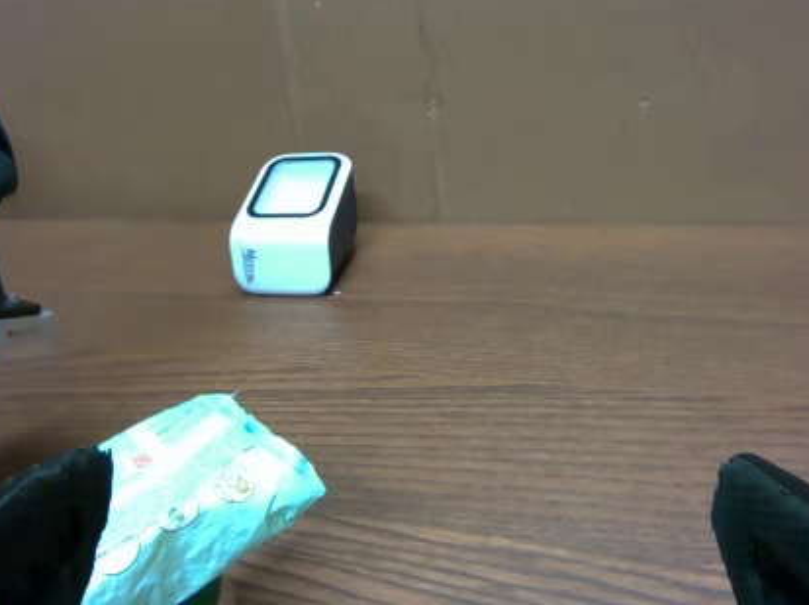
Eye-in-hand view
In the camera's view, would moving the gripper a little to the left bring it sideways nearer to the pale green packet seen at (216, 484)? Yes
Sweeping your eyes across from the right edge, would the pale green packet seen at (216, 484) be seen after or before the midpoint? After
